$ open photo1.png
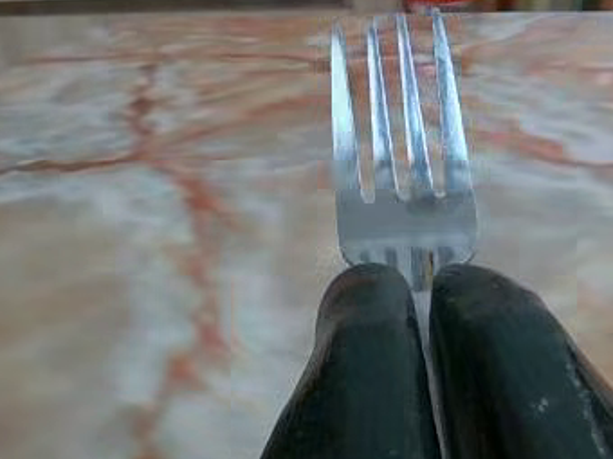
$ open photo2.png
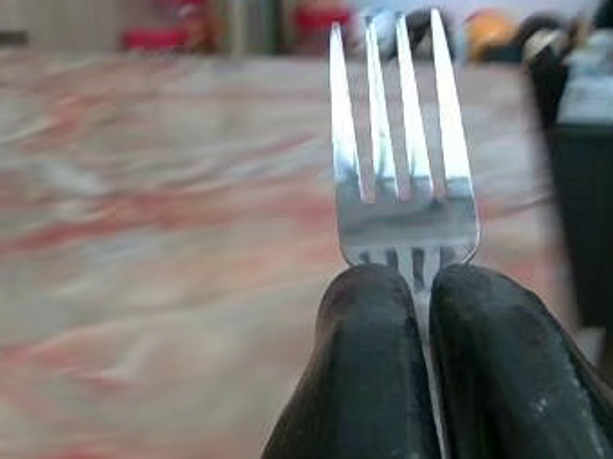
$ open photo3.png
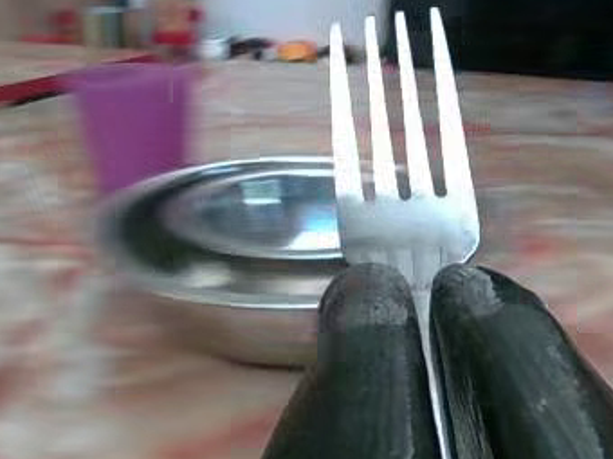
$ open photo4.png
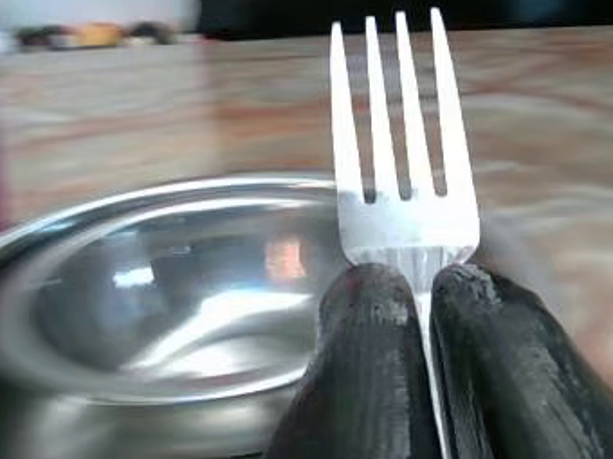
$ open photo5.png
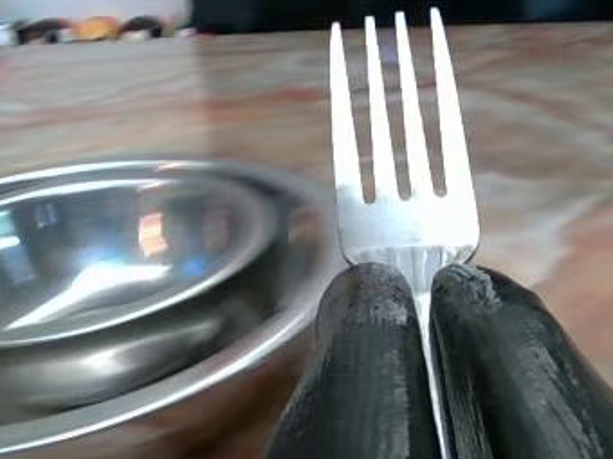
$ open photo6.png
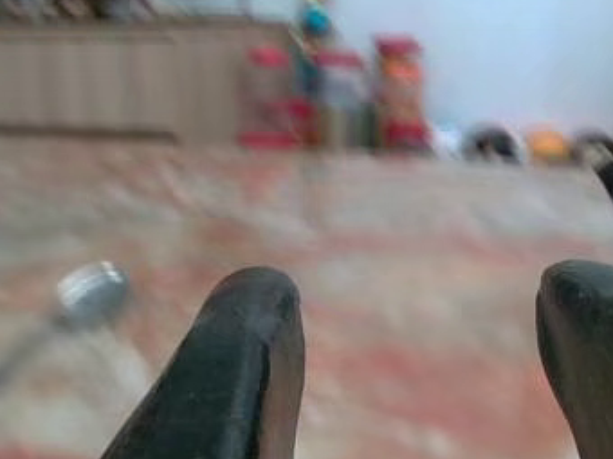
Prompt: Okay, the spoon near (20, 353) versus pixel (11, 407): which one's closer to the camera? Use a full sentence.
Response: In this photo, of the spoon near (20, 353) and pixel (11, 407), the one closer to the camera is pixel (11, 407).

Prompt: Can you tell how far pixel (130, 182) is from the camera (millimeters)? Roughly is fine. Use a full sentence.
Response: Pixel (130, 182) has a depth from the camera of 826 mm.

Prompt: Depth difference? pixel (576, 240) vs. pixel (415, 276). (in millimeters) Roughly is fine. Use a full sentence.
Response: Pixel (576, 240) is farther from the camera than pixel (415, 276) by 88 mm.

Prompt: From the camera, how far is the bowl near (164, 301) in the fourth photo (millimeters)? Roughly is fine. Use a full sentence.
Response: The depth of the bowl near (164, 301) in the fourth photo is 224 mm.

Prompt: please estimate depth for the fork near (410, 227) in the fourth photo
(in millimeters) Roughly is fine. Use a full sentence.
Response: Relative to the camera, the fork near (410, 227) in the fourth photo sits at a depth of 119 mm.

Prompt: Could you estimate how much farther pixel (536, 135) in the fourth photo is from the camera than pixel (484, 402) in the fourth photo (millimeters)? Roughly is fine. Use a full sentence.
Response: The depth of pixel (536, 135) in the fourth photo minus the depth of pixel (484, 402) in the fourth photo comes out to 390 mm.

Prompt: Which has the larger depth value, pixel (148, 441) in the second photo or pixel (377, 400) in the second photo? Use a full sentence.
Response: Of pixel (148, 441) in the second photo and pixel (377, 400) in the second photo, the more distant from the viewpoint is pixel (148, 441) in the second photo.

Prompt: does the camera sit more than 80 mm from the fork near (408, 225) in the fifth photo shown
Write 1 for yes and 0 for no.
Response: 1

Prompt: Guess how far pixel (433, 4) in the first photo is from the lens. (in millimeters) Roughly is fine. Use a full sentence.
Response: The estimated depth of pixel (433, 4) in the first photo from the camera is 990 mm.

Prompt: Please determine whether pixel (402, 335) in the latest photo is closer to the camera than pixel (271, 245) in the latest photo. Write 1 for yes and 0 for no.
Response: 1

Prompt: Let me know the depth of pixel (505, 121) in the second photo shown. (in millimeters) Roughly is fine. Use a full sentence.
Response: The distance from the camera to pixel (505, 121) in the second photo shown is 562 mm.

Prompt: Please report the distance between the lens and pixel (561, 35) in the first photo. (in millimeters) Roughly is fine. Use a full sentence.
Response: From where the picture was taken, pixel (561, 35) in the first photo is about 568 mm away.

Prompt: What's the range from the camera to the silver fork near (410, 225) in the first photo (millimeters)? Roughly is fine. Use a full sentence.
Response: Measured from the camera, the silver fork near (410, 225) in the first photo is 121 mm away.

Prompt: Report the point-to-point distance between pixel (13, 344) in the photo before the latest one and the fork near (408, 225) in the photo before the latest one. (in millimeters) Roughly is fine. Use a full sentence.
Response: The real-world distance between pixel (13, 344) in the photo before the latest one and the fork near (408, 225) in the photo before the latest one is approximately 106 mm.

